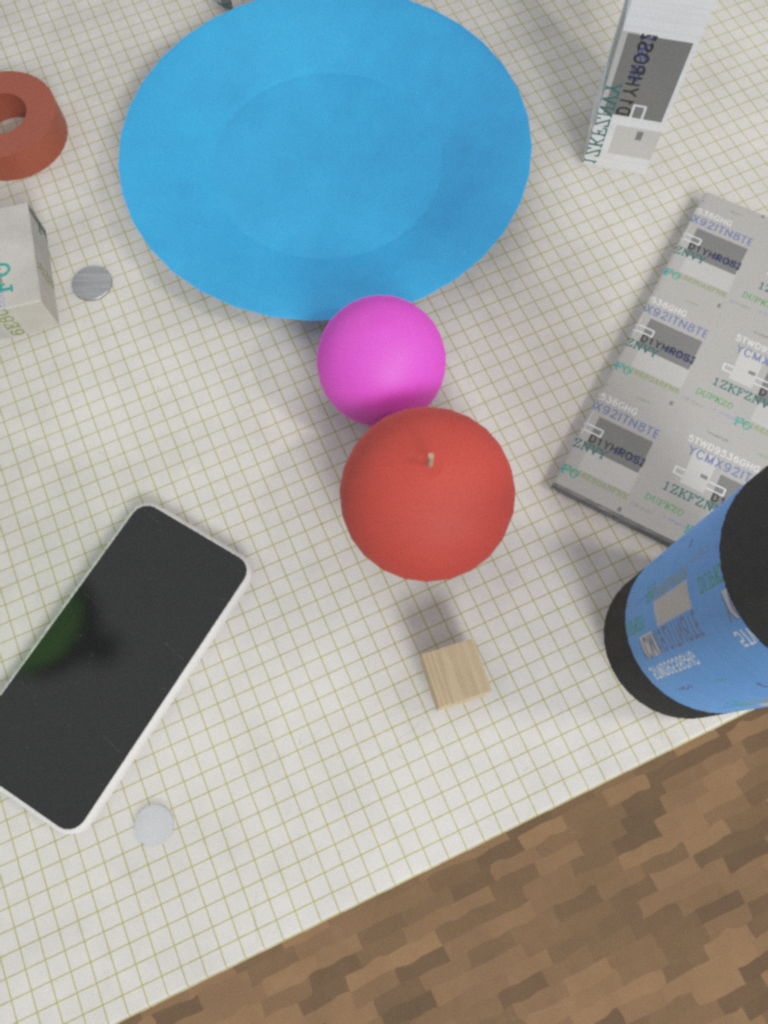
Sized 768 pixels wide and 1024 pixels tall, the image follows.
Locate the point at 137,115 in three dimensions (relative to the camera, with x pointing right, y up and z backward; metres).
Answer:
(-0.150, 0.241, -0.479)

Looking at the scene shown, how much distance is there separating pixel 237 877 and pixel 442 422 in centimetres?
22.8

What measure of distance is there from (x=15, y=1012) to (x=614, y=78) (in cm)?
54.2

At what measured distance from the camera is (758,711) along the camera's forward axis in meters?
1.200

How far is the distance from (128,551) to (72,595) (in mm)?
35

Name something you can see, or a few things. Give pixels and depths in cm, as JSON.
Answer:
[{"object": "plate", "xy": [324, 154], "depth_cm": 48.7}, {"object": "phone", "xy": [113, 664], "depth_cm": 38.6}]

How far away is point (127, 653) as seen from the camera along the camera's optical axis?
0.388m

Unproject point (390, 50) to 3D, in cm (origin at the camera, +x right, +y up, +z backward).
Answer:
(0.4, 29.5, -50.4)

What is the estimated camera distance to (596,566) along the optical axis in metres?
0.406

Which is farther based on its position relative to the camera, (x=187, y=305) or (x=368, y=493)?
(x=187, y=305)

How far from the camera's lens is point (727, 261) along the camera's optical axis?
0.451 meters

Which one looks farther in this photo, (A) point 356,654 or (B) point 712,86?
(B) point 712,86

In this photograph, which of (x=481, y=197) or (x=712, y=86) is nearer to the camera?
(x=481, y=197)

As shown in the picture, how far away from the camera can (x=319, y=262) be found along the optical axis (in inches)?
18.16

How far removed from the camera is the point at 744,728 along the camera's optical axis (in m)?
1.192

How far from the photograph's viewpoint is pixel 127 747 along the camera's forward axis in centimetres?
37.4

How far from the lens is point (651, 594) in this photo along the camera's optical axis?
0.322 metres

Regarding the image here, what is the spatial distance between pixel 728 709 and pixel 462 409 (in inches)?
7.95
